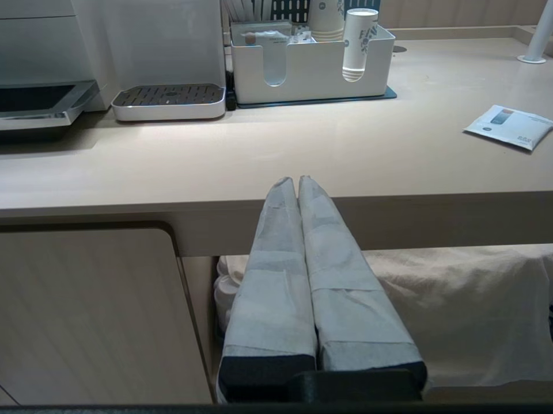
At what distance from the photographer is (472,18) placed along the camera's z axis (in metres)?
1.014

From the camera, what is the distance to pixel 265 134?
1.954ft

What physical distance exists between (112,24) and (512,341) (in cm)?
98.0

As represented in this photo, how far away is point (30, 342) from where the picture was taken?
626 mm

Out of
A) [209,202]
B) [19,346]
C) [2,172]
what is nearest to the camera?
[209,202]

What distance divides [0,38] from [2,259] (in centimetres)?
34.3

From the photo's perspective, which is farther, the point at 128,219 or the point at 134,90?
the point at 134,90

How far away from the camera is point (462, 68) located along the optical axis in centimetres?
83.6

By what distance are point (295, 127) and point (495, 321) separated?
58.7 centimetres

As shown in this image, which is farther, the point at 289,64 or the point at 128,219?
the point at 289,64

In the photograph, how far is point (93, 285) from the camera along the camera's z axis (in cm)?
53.4

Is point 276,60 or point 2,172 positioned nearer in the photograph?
point 2,172

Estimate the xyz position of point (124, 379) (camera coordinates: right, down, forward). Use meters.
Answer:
(-0.298, 0.339, 0.718)

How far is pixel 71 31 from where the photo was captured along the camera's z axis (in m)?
0.566

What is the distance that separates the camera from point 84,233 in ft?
1.530

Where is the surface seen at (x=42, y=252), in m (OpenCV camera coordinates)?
(-0.312, 0.060, 0.488)

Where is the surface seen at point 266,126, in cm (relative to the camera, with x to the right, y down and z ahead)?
(-1.6, -13.1, 61.7)

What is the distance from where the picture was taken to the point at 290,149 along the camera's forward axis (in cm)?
55.9

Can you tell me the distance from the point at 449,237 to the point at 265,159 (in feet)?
0.904

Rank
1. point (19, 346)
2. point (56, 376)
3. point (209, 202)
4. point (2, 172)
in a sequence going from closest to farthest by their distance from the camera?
point (209, 202), point (2, 172), point (19, 346), point (56, 376)

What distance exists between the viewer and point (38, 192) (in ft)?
1.551

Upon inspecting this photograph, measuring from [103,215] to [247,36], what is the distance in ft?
1.221

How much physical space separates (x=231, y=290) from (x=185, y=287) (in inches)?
8.37
